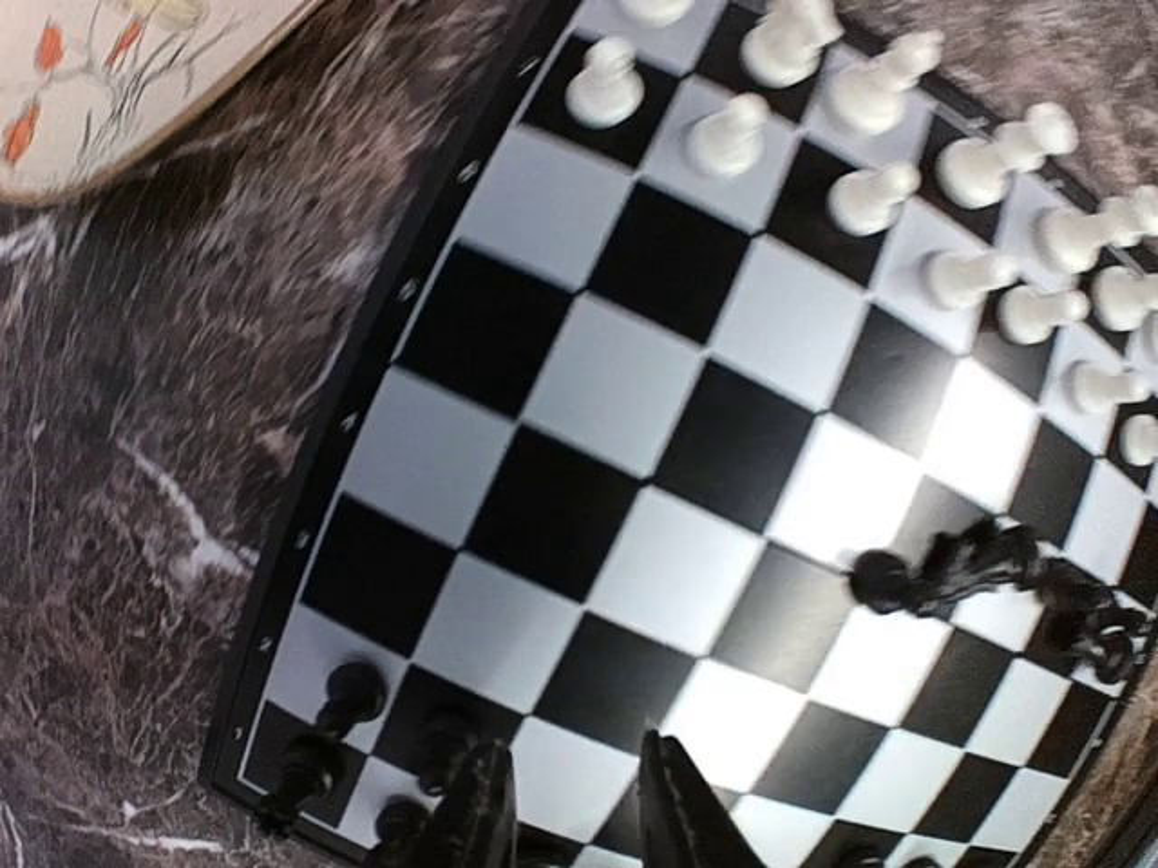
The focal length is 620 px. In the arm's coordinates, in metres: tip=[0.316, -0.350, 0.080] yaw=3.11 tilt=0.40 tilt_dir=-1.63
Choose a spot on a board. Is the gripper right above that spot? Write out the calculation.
Board: at (634, 398)
Going straight down, the gripper lands at: (574, 661)
Error right in the picture ≈ 0.014 m
Error up in the picture ≈ 0.061 m
Picture right, in the arm's axes = (cos(yaw), sin(yaw)) = (cos(3.11), sin(3.11)) = (-1.000, 0.032)
Picture up, in the arm's axes = (-sin(yaw), cos(yaw)) = (-0.032, -1.000)
Move = error right × picture right + error up × picture up = 0.014 × (-1.000, 0.032) + 0.061 × (-0.032, -1.000) = (-0.016, -0.061) m
Goal = tip + move = (0.316, -0.350) + (-0.016, -0.061) = (0.300, -0.411) m
Length of the move = √((-0.016)² + (-0.061)²) = 0.063 m
Lined up (within 0.02 m)? 0.063 ≥ 0.02, so no
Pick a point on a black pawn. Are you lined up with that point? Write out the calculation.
Black pawn: at (355, 686)
Going straight down, the gripper lands at: (574, 661)
Error right in the picture ≈ -0.053 m
Error up in the picture ≈ -0.006 m
Picture right, in the arm's axes = (cos(yaw), sin(yaw)) = (cos(3.11), sin(3.11)) = (-1.000, 0.032)
Picture up, in the arm's axes = (-sin(yaw), cos(yaw)) = (-0.032, -1.000)
Move = error right × picture right + error up × picture up = -0.053 × (-1.000, 0.032) + (-0.006) × (-0.032, -1.000) = (0.053, 0.004) m
Goal = tip + move = (0.316, -0.350) + (0.053, 0.004) = (0.369, -0.346) m
Length of the move = √(0.053² + 0.004²) = 0.053 m
Lined up (within 0.02 m)? 0.053 ≥ 0.02, so no
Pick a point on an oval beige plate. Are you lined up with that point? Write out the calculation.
Oval beige plate: at (102, 76)
Going straight down, the gripper lands at: (574, 661)
Error right in the picture ≈ -0.152 m
Error up in the picture ≈ 0.173 m
Picture right, in the arm's axes = (cos(yaw), sin(yaw)) = (cos(3.11), sin(3.11)) = (-1.000, 0.032)
Picture up, in the arm's axes = (-sin(yaw), cos(yaw)) = (-0.032, -1.000)
Move = error right × picture right + error up × picture up = -0.152 × (-1.000, 0.032) + 0.173 × (-0.032, -1.000) = (0.146, -0.178) m
Goal = tip + move = (0.316, -0.350) + (0.146, -0.178) = (0.462, -0.528) m
Length of the move = √(0.146² + (-0.178)²) = 0.230 m
Lined up (within 0.02 m)? 0.230 ≥ 0.02, so no
